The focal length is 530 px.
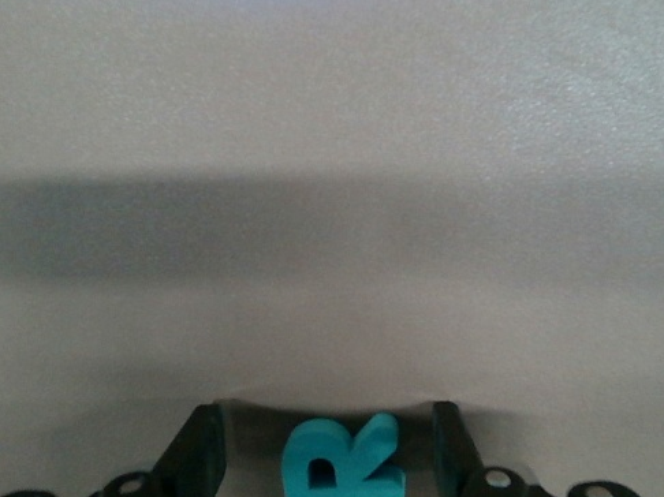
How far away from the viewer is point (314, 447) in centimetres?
14.7

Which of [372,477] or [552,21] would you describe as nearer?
[552,21]

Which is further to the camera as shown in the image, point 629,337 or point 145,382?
point 145,382

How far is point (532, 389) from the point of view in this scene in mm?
144

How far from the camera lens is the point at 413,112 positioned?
0.135 meters

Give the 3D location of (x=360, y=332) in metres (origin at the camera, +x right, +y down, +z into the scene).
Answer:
(0.008, 0.023, 0.148)

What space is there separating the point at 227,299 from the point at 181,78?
2.42 inches

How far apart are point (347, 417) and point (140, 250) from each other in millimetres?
76

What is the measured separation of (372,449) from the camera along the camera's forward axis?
146 mm

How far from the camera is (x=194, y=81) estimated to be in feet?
0.464

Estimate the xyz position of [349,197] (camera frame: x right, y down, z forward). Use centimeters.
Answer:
(0.5, -1.4, 14.2)

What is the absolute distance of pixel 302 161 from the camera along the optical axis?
0.464 feet

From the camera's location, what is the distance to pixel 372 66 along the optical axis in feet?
0.442

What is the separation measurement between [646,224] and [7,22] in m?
0.179

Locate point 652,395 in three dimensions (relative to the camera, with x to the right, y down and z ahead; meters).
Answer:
(0.088, 0.040, 0.140)

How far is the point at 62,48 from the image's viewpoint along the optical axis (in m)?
0.145

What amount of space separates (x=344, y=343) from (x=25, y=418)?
0.102 metres

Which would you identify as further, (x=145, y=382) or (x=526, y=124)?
(x=145, y=382)

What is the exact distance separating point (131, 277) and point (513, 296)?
10.7 centimetres

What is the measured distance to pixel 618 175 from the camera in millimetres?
131

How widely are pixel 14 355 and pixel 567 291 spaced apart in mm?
161
